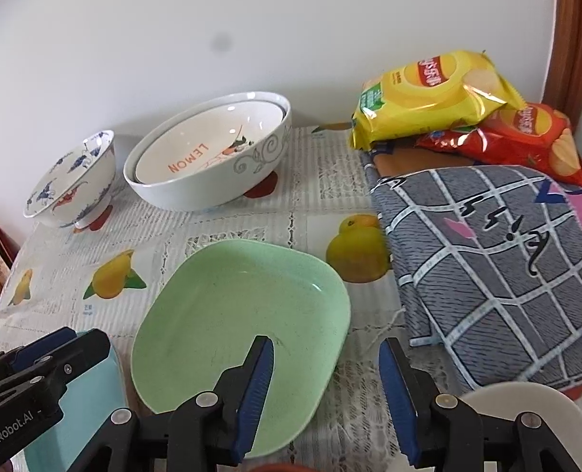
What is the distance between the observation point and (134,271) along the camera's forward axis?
0.262m

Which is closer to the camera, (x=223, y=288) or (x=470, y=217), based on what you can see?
(x=470, y=217)

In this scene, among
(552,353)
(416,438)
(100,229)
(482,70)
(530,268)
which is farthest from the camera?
(100,229)

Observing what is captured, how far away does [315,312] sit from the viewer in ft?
0.668

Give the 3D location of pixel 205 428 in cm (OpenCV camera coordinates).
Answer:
(-2.4, 4.9, 6.2)

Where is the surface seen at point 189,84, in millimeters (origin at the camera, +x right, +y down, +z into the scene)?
(-151, -221, 369)

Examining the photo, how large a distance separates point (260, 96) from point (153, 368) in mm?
322

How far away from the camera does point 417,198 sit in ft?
0.647

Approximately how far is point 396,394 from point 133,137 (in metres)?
0.500

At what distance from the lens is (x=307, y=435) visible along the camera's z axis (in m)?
0.149

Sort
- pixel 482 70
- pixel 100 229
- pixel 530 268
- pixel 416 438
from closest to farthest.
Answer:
1. pixel 416 438
2. pixel 530 268
3. pixel 482 70
4. pixel 100 229

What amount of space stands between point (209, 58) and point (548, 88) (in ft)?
1.746

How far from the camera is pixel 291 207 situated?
285mm

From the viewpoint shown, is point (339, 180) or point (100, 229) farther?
point (100, 229)

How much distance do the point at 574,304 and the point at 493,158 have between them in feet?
0.571

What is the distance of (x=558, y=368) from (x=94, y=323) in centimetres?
39.2

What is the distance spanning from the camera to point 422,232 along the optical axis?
0.565ft

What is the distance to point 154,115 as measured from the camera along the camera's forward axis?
0.397 metres

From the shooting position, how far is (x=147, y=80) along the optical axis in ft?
1.170

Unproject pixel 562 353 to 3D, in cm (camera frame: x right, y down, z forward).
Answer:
(17.8, 7.3, 12.0)

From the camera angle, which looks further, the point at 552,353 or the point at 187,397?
the point at 187,397

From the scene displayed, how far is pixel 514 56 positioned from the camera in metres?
0.292

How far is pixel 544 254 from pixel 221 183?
0.899 ft
